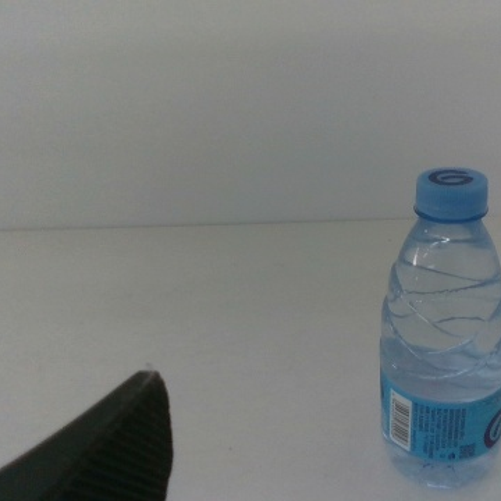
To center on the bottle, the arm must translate right.
